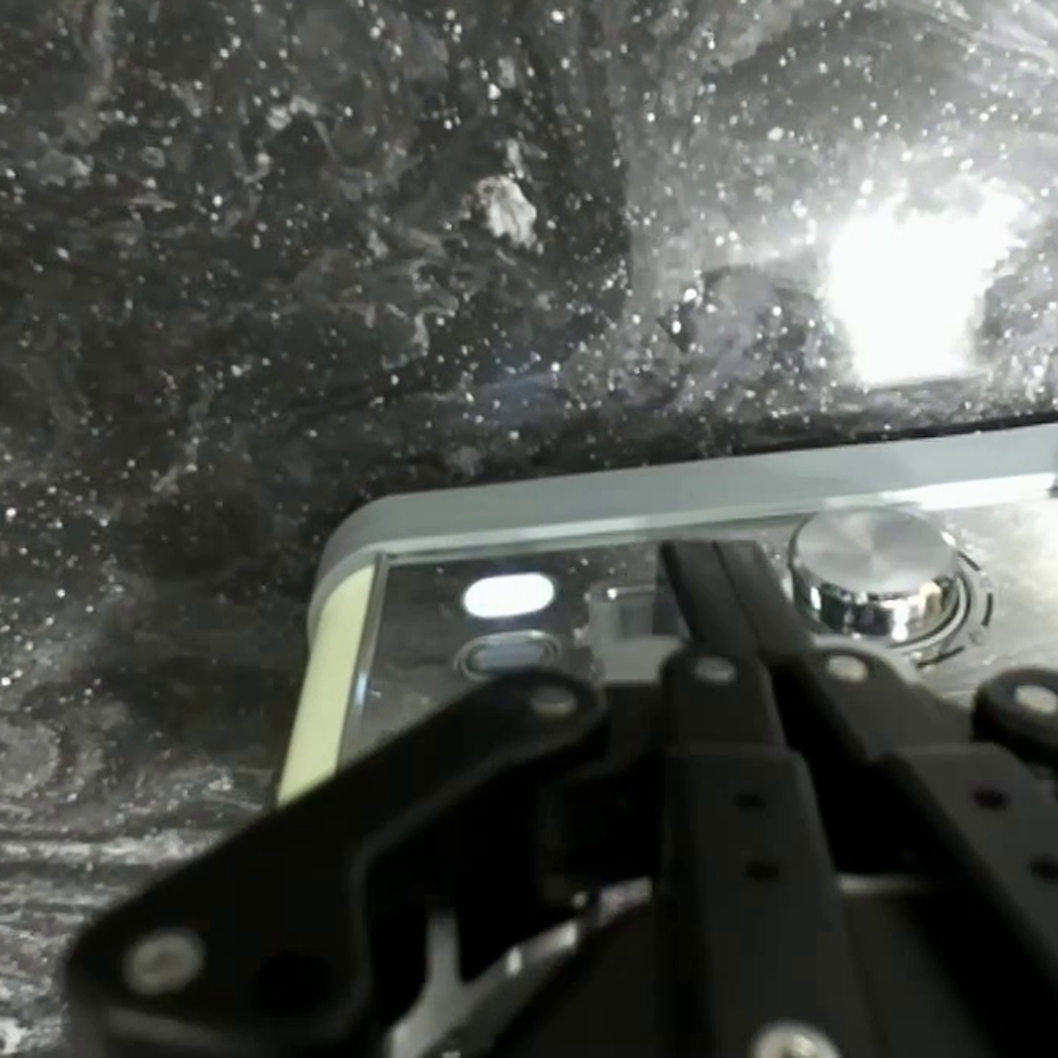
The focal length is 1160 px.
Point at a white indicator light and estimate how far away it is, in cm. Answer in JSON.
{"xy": [507, 596], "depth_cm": 20.9}
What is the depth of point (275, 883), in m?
0.093
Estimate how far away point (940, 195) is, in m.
0.214
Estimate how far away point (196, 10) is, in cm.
19.8
